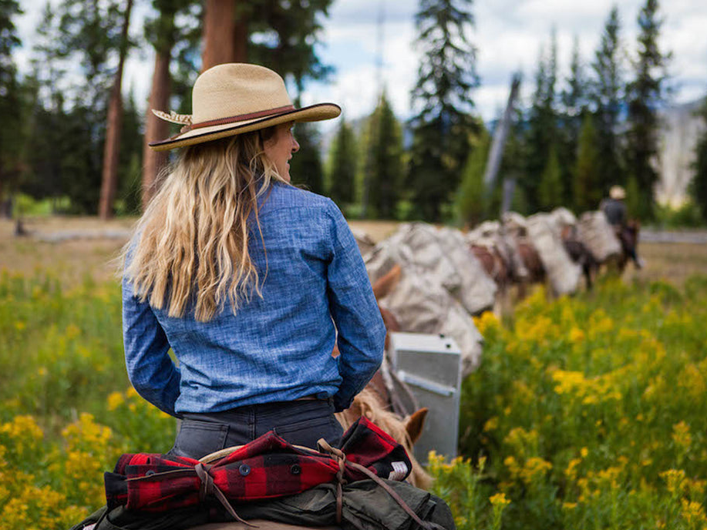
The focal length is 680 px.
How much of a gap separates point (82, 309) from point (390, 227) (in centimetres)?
1686

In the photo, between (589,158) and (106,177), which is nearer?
(106,177)

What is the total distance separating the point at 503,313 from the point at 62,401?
517cm

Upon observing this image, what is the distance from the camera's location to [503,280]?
333 inches

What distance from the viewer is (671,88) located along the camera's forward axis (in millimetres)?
49879

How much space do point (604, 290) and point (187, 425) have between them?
32.3 feet

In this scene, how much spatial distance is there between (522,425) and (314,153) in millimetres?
46318

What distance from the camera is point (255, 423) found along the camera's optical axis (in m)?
1.94

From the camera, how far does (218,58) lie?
661 centimetres

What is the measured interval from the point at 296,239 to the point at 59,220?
2692cm

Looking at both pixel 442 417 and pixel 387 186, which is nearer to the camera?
pixel 442 417

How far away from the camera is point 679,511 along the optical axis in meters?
3.11

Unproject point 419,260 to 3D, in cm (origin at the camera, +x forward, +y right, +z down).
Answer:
(610, 59, -4)

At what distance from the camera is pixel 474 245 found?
8.30m

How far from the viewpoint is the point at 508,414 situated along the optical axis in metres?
4.68

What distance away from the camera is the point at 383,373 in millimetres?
3647

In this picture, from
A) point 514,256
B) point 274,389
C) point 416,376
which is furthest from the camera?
point 514,256

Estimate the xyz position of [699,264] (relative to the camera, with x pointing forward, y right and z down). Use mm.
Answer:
(18120, 9195, -11)

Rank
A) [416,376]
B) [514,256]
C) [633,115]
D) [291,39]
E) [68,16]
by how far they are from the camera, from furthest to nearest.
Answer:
[633,115] > [68,16] > [291,39] > [514,256] > [416,376]

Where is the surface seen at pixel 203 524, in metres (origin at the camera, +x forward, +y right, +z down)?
(1.83, -0.40, 0.70)

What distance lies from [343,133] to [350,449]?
6125 centimetres

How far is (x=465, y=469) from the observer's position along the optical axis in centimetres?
299
